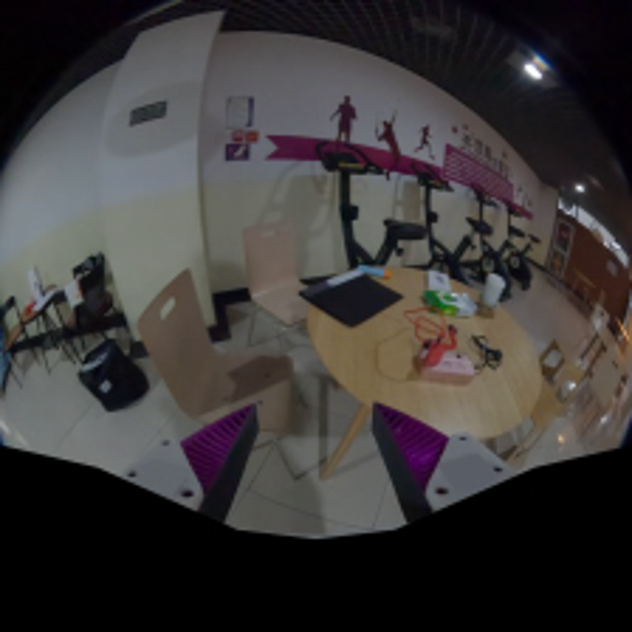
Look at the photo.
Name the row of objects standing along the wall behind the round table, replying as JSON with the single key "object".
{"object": "exercise bikes"}

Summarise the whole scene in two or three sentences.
A round wooden table holding a flat black item, a white cup and assorted small things stands in an indoor room with pale wooden chairs beside it. Exercise bikes line the wall behind, which is decorated with a purple band and silhouettes of people doing sports. Two gripper fingers with purple pads reach in from the bottom of the view.

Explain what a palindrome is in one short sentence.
A palindrome is a word or phrase that reads the same forwards and backwards.

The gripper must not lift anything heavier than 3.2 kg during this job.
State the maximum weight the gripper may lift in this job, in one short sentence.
The gripper may lift at most 3.2 kg.

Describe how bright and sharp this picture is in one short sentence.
The picture is rather dim and soft, with fine details blurred.

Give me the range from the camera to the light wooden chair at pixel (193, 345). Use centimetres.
Around 88.2 centimetres.

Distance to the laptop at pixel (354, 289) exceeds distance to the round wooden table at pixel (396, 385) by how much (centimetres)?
Around 35.5 centimetres.

